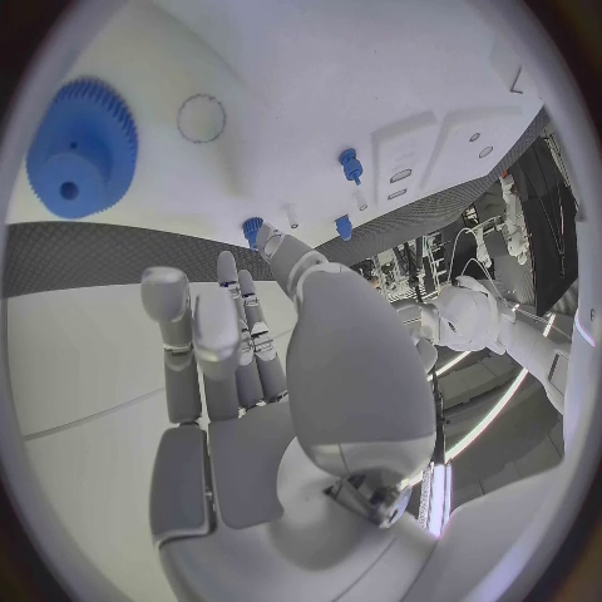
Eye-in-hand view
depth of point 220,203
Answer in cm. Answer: 11.8 cm.
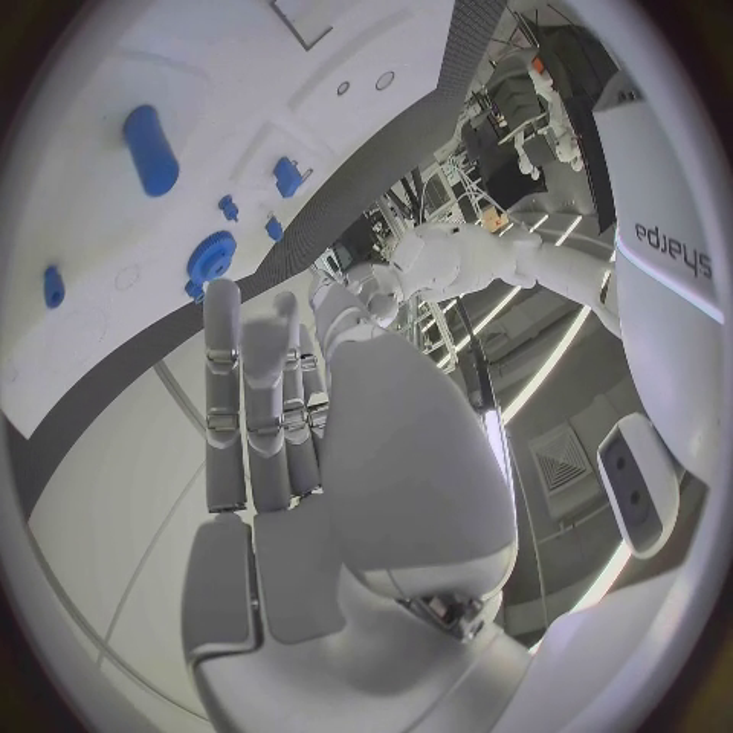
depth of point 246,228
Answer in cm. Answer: 21.4 cm.
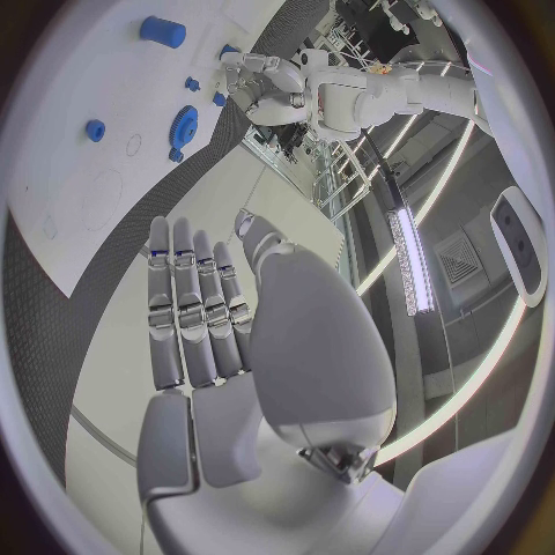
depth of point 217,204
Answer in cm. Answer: 104.2 cm.
